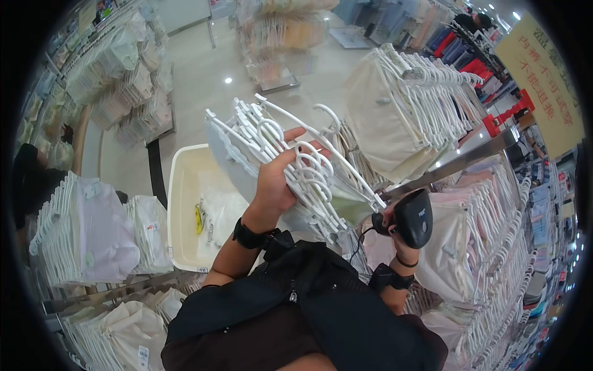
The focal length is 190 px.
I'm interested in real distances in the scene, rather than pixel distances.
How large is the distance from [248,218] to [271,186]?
0.07 metres

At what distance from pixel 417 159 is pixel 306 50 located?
4.315 ft

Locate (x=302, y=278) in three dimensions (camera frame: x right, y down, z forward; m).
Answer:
(0.001, 0.136, 0.258)

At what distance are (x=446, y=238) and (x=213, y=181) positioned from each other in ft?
3.45

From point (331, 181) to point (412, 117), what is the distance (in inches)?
10.05

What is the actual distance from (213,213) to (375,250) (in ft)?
2.77

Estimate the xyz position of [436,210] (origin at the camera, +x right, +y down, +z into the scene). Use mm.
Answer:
(312, 55, 355)

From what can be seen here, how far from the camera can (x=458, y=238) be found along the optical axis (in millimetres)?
312

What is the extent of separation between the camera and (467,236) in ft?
1.05

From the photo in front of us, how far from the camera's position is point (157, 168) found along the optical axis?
1.48 metres

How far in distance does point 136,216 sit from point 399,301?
90.5 cm

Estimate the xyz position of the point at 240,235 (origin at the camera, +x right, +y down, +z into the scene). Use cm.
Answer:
(-9.9, 7.9, 29.0)

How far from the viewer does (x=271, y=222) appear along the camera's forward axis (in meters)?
0.29

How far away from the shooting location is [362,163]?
0.65 m

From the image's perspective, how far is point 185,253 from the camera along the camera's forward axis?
2.325 feet

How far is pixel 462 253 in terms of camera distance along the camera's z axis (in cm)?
30.2

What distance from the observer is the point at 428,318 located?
1.287ft

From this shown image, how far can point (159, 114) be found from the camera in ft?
3.76
